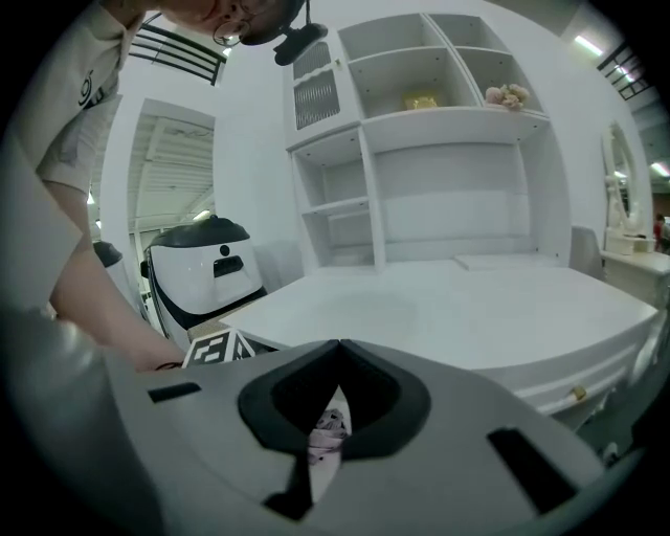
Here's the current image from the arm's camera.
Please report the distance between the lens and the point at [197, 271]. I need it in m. 0.531 m
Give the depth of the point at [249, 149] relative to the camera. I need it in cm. 90.2 cm
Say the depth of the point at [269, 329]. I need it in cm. 25.9 cm
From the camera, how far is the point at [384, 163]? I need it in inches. 24.2 in
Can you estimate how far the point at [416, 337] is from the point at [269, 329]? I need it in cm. 24.0 cm
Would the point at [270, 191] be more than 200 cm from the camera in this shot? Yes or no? no
